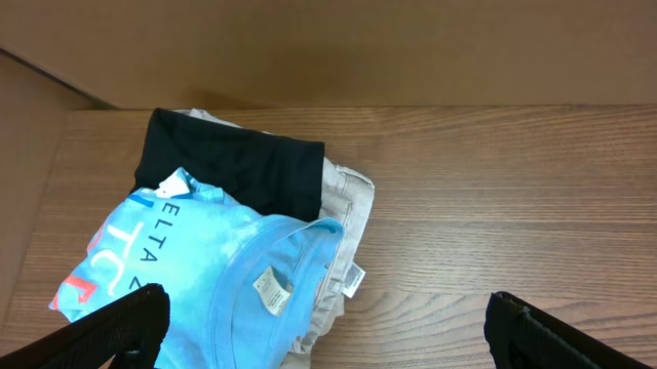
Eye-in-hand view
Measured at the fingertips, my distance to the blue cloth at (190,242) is 0.23 m.
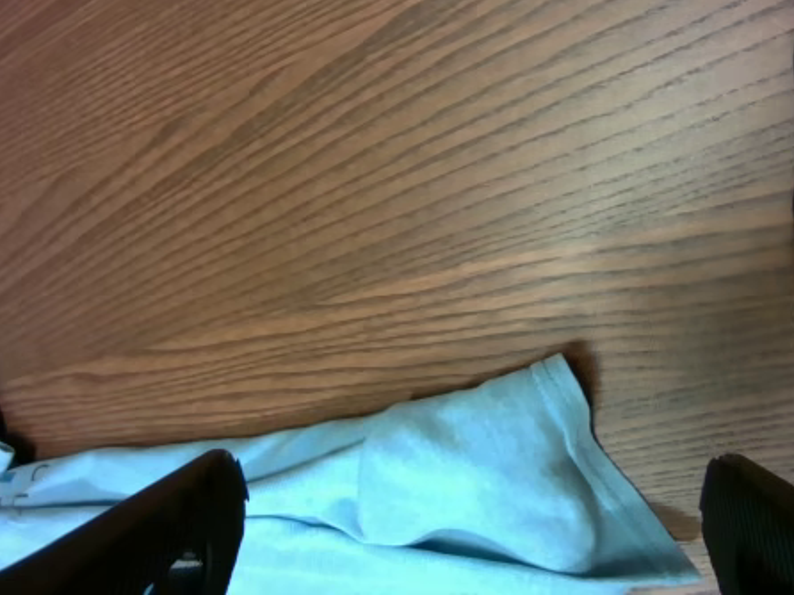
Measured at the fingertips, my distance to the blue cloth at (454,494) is 0.17 m.
